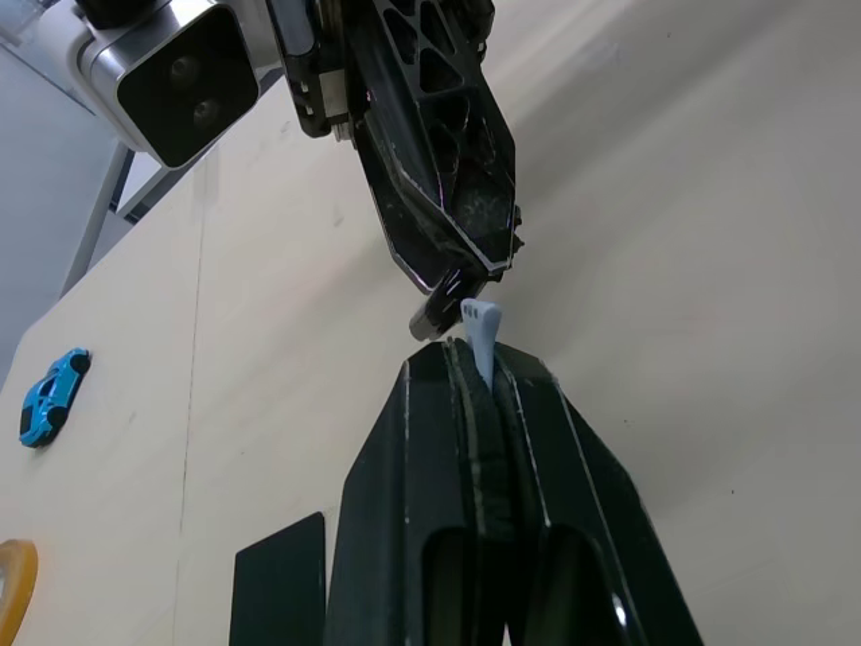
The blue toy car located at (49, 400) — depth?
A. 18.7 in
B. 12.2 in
A
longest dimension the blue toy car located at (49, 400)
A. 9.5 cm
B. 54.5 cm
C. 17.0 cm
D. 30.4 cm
A
